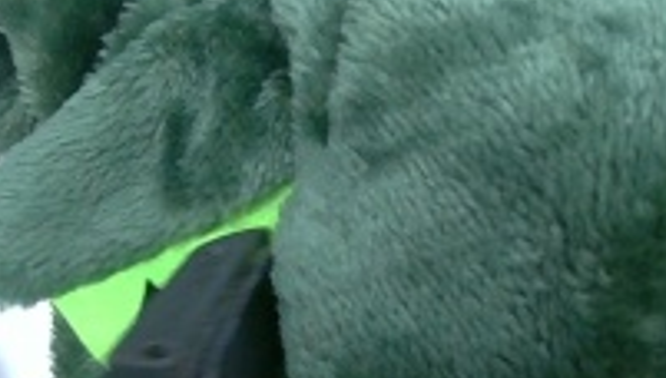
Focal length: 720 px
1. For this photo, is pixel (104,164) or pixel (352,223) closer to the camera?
Pixel (352,223) is closer to the camera.
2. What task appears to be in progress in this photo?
The gripper appears to be handling a soft, plush piece of fabric.
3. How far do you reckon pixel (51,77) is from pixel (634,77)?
~85 mm
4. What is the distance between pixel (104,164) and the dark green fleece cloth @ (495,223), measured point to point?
About 57 mm apart.
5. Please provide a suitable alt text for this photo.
A close-up view of dark green plush fabric with a black gripper part and a bright lime-green surface at the lower left.
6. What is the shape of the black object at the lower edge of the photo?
It is an elongated, roughly rectangular form that extends diagonally and has a blunt, rounded tip.
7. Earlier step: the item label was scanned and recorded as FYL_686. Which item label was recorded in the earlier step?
FYL_686
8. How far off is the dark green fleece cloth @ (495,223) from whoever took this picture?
Its depth is about 59 mm.
